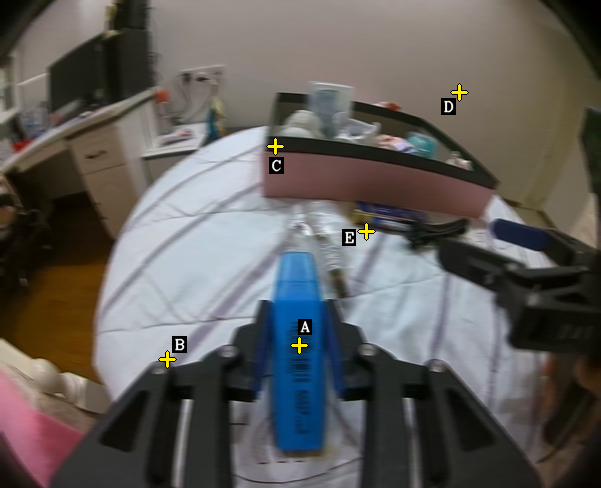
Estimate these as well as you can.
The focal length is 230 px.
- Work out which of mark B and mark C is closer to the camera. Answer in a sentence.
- For mark B versus mark C, closer to the camera is mark B.
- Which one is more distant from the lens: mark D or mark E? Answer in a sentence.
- Measured from the camera, the farther of mark D and mark E is mark D.
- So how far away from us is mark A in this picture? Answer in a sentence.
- Looking through the camera, mark A is about 99 millimeters away.
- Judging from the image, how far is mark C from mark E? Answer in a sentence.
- The Euclidean distance from mark C to mark E measures 104 millimeters.
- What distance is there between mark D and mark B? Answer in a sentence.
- The actual distance between mark D and mark B is close to 1991 millimeters.
